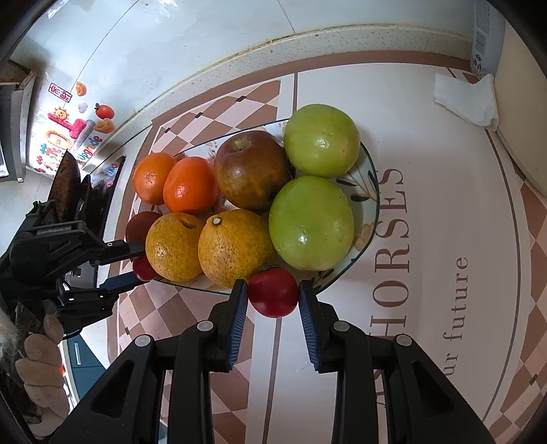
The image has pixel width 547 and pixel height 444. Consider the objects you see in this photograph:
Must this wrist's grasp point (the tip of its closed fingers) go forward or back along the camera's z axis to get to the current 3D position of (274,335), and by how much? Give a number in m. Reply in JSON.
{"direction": "forward", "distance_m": 0.033}

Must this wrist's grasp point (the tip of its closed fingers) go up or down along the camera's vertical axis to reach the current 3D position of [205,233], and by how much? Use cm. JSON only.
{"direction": "up", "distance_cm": 3.5}

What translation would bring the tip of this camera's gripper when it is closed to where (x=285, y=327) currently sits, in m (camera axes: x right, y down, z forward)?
(0.010, 0.042, 0.031)

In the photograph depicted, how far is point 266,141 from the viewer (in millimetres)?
138

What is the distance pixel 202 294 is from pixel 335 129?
0.620ft

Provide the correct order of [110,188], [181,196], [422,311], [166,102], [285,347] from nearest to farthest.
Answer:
[422,311] → [285,347] → [181,196] → [166,102] → [110,188]

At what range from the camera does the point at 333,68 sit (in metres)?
0.208

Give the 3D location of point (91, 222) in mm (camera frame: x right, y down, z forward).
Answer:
(-435, -22, 367)

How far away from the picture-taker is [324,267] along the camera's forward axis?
11.9 cm

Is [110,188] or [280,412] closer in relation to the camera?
[280,412]

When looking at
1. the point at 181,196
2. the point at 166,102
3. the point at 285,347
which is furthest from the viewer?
the point at 166,102

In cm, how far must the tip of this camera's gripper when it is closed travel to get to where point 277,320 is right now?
5.1

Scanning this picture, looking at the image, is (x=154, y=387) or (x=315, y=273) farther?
(x=315, y=273)

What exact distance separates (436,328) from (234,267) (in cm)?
15.6

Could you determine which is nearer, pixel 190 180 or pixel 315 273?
pixel 315 273

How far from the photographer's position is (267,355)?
15.9cm

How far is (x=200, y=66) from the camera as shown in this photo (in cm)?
25.8

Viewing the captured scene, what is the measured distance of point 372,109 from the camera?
173 millimetres

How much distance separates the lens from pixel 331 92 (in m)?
0.199

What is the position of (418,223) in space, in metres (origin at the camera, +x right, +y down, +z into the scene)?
(0.114, -0.007, 0.136)

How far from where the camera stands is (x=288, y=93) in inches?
8.85

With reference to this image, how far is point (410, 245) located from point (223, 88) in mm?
343

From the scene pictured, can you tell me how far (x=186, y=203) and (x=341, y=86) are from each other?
0.216m

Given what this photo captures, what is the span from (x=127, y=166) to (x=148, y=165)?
26.6cm

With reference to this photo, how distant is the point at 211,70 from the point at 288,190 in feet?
0.967

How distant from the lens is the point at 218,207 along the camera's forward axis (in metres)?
0.206

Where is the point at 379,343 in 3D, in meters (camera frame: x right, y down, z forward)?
(0.043, 0.044, 0.068)
